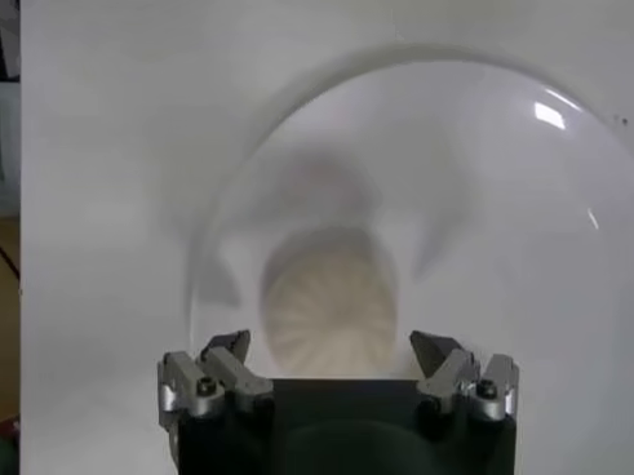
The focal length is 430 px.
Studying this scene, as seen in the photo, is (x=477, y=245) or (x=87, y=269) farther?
(x=477, y=245)

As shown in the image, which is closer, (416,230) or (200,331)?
(200,331)

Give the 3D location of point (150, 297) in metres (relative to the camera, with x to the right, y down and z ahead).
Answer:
(-0.100, 0.036, 0.255)

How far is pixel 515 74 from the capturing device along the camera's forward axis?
267mm

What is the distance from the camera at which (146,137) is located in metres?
0.26

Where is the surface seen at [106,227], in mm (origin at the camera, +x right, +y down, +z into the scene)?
(-126, -6, 254)

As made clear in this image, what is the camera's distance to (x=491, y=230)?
28.3cm

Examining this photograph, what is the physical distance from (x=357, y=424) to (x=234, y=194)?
14.5 cm

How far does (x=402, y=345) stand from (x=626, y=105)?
0.23 meters

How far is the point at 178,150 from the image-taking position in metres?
0.26

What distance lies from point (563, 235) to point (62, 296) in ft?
1.05

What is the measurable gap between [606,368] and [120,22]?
1.274 ft

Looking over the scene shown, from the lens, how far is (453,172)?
0.911 feet

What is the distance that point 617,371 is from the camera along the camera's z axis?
0.29 meters

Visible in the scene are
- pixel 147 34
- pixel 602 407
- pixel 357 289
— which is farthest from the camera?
pixel 602 407

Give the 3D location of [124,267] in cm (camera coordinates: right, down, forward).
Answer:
(-11.5, 1.8, 25.4)

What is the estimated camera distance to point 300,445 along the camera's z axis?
0.414ft

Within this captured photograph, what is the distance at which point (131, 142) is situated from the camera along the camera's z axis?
258 millimetres

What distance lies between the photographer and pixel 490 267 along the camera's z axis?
0.925ft

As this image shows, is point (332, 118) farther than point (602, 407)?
No

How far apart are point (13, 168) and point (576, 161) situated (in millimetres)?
845

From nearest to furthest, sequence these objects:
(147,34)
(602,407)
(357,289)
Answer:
(357,289), (147,34), (602,407)
